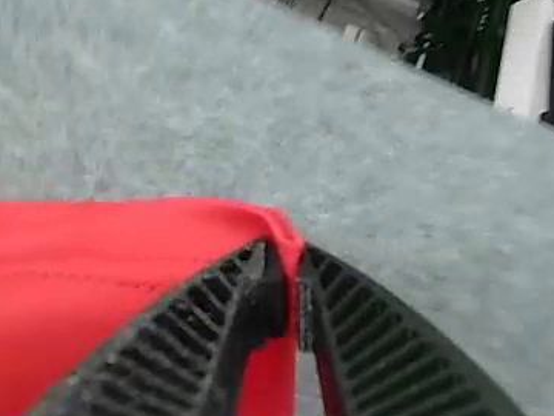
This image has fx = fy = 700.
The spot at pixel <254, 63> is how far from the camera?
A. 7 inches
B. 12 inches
B
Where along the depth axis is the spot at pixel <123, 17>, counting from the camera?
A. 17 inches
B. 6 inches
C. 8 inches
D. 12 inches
D
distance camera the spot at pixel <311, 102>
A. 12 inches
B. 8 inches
A
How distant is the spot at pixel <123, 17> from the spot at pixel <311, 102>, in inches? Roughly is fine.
3 inches.
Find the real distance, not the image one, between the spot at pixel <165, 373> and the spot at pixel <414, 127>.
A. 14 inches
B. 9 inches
B
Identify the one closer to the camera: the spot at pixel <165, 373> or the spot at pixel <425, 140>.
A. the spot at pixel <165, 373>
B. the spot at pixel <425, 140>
A
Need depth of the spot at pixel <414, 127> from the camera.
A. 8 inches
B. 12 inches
B
